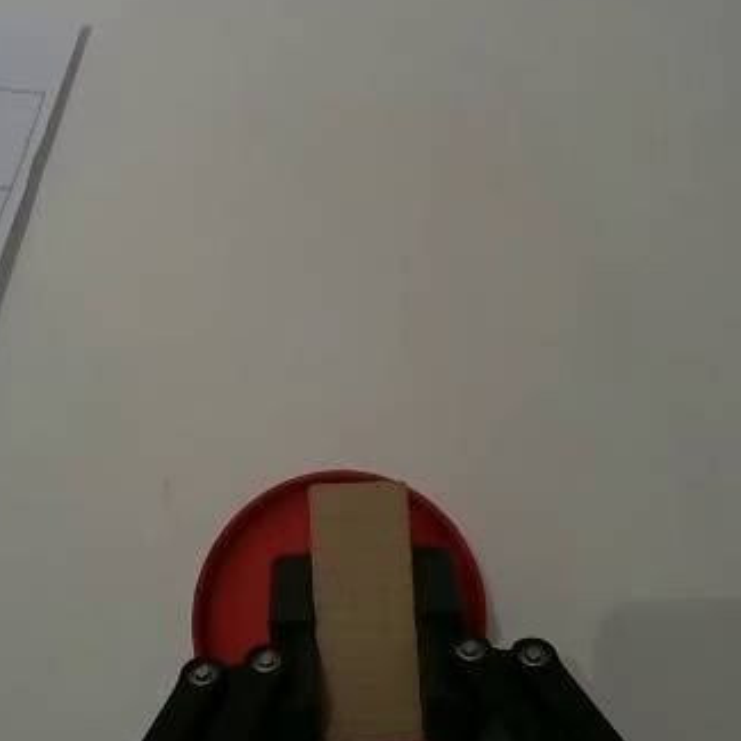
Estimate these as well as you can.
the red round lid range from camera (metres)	0.206
